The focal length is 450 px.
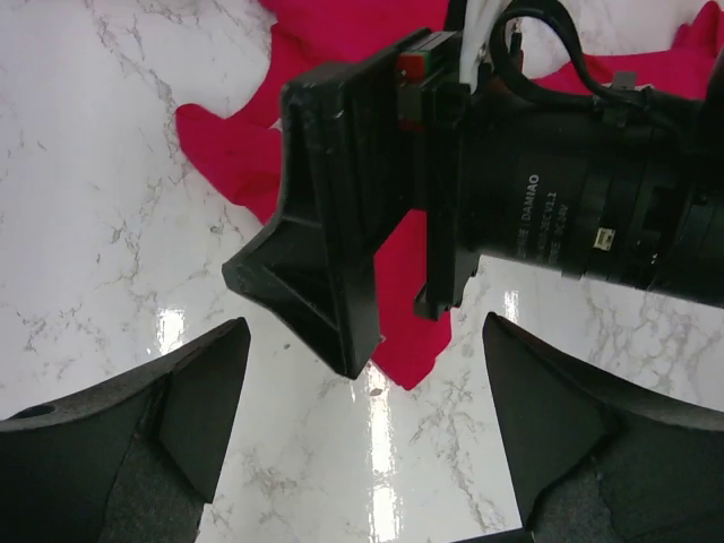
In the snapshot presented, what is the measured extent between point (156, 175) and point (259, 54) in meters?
0.134

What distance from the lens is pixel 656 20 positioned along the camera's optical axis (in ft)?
1.630

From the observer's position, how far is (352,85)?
9.7 centimetres

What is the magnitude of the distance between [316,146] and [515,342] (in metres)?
0.072

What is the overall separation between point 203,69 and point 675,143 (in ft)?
1.163

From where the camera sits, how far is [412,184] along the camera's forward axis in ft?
0.462

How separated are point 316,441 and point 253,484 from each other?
0.190 ft

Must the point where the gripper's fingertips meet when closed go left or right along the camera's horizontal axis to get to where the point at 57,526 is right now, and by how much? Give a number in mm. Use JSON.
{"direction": "left", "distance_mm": 44}

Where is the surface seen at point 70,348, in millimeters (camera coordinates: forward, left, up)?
(321, 218, -55)

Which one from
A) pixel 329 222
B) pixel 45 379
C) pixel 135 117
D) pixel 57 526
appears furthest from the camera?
pixel 135 117

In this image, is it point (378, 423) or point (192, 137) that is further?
point (378, 423)

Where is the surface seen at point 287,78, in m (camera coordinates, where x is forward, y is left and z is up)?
(0.373, 0.068, 0.164)

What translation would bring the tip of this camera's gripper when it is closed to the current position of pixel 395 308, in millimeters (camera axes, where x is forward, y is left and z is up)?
(235, -25, -12)

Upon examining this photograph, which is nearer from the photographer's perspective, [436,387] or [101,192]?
[101,192]

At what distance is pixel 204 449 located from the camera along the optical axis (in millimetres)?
110

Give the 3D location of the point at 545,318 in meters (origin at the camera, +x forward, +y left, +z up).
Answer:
(0.431, -0.173, -0.044)

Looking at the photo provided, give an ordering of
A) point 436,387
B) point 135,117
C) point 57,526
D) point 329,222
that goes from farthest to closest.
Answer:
point 436,387 > point 135,117 > point 329,222 > point 57,526

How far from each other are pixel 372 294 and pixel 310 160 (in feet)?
0.189

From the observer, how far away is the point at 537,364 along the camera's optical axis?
0.101 metres

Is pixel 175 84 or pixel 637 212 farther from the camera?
pixel 175 84

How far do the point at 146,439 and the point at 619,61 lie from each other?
0.550 metres

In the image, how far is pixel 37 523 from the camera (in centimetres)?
6.0

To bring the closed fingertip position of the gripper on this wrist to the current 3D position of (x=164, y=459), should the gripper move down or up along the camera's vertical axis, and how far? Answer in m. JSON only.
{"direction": "down", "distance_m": 0.020}

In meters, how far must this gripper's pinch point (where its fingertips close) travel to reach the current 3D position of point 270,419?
0.242

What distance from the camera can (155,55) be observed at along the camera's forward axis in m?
0.351

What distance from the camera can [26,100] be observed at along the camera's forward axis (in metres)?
0.324

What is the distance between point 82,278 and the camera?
0.326 meters
